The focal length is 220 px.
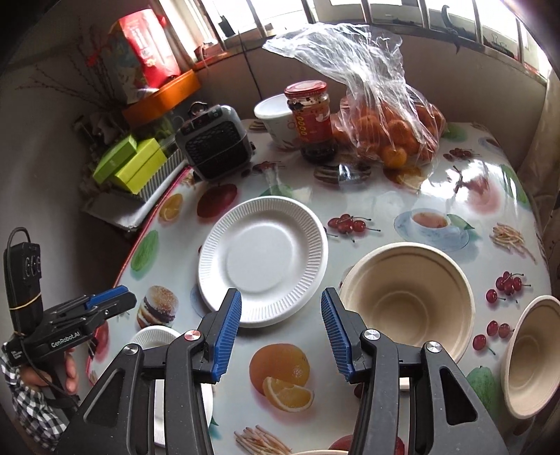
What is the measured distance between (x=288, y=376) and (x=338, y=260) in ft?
0.464

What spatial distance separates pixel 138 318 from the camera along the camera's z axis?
284 millimetres

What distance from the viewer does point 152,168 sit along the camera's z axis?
503 mm

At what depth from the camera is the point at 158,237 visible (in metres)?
0.372

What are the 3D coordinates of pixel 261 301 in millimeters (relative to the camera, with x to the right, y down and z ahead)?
(-21, 72, 242)

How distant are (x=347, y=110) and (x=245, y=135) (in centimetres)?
19.4

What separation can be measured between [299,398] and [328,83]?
0.626m

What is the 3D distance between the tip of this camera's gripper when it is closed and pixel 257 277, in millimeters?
135

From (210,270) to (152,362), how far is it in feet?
0.729

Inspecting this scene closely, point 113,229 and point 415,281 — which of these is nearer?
point 415,281

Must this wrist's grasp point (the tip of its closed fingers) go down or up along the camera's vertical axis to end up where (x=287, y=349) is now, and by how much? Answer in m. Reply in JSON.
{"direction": "down", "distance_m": 0.080}

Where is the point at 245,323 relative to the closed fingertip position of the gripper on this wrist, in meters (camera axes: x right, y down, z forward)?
(-0.038, 0.057, 0.095)

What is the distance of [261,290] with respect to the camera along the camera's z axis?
0.250 metres

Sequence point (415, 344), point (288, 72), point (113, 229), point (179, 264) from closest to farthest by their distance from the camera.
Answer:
point (415, 344) → point (179, 264) → point (288, 72) → point (113, 229)

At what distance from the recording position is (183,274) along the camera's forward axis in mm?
303

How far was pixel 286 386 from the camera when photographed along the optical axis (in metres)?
0.183

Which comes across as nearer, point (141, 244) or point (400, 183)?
point (400, 183)

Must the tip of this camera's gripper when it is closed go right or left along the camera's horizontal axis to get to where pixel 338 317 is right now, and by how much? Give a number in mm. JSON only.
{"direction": "right", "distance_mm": 25}

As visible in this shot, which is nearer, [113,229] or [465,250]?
[465,250]

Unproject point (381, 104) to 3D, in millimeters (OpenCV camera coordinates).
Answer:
(159, -208, 260)

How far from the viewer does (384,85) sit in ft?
0.831

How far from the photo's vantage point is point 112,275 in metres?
0.921

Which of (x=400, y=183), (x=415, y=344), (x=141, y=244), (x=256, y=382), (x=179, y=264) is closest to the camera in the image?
(x=415, y=344)

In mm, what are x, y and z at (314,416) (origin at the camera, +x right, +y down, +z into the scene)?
(34, 175, 156)

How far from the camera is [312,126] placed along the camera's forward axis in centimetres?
29.3

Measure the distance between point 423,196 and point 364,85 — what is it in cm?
19.4

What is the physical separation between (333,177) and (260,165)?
148 millimetres
